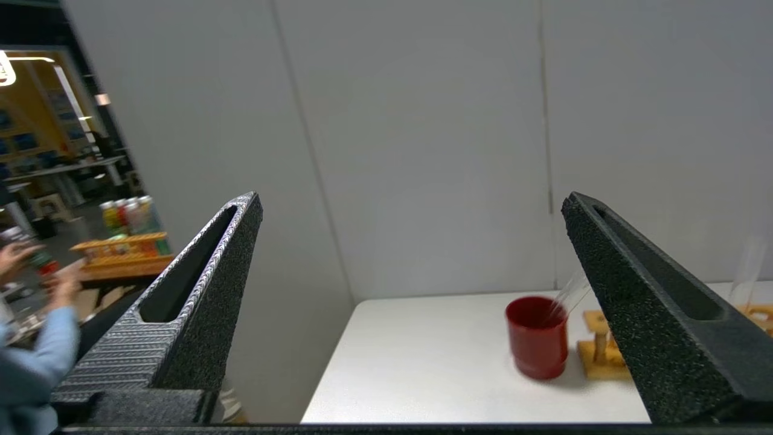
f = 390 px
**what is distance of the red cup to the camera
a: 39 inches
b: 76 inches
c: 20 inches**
c

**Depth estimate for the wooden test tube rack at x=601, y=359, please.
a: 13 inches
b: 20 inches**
b

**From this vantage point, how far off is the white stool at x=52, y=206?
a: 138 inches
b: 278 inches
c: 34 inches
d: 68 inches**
a

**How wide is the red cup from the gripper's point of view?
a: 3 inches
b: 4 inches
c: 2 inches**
a

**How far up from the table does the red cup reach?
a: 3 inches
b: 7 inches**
a

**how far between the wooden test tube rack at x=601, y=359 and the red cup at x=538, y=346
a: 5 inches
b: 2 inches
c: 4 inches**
c

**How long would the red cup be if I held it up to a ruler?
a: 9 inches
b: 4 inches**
b

